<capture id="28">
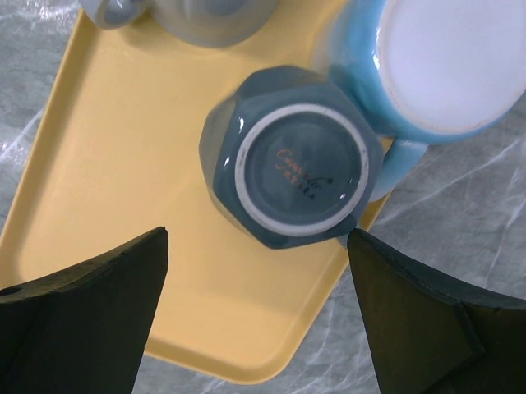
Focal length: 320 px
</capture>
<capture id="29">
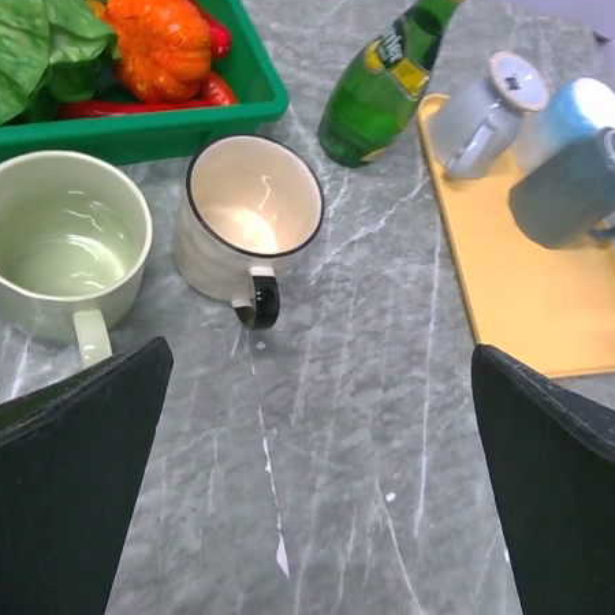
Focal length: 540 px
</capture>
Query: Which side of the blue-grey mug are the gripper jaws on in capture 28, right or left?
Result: left
